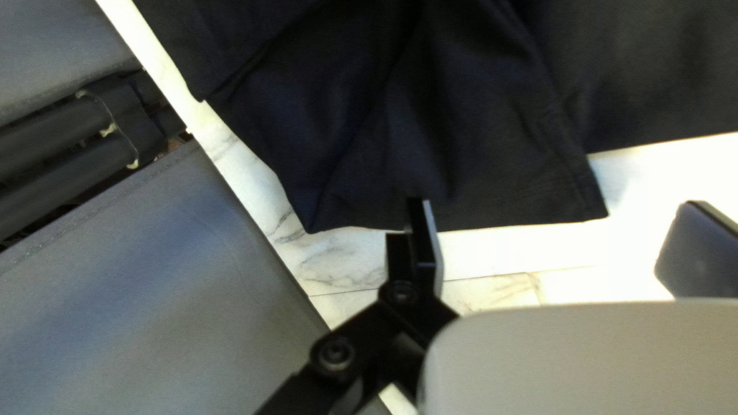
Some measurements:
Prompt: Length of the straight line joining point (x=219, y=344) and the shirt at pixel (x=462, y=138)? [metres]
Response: Approximately 0.20m

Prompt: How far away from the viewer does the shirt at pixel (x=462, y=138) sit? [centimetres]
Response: Approximately 17cm

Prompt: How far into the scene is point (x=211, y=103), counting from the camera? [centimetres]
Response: Approximately 21cm

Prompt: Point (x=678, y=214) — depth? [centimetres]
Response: Approximately 14cm

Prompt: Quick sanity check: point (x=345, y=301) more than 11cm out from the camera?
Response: Yes

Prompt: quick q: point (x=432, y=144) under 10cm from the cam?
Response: No

